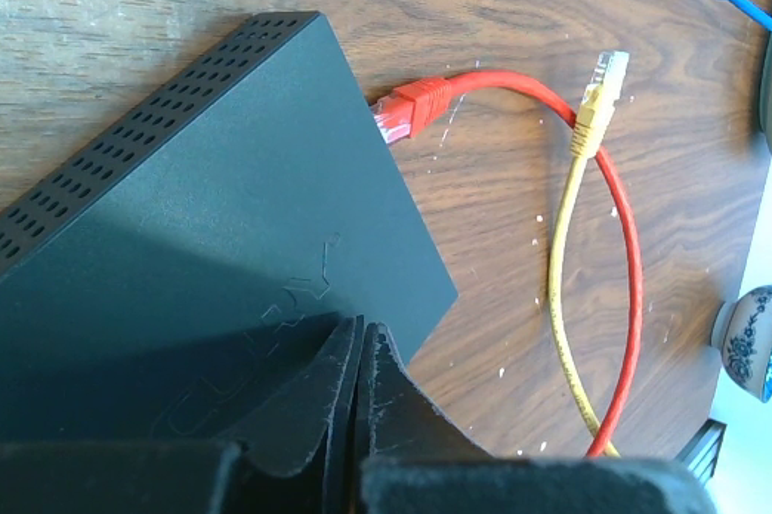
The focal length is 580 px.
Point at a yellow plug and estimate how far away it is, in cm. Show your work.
Location: (598, 107)
Edges: (579, 156), (617, 51)
Size in pixels = √((617 − 579)² + (156 − 51)²) = 112 px
Actual size ≈ 4.6 cm
Depth = focal length × actual size ÷ size in pixels = 580 × 4.6 ÷ 112 = 23.8 cm
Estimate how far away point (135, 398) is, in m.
0.112
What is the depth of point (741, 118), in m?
0.461
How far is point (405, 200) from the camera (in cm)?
15.5
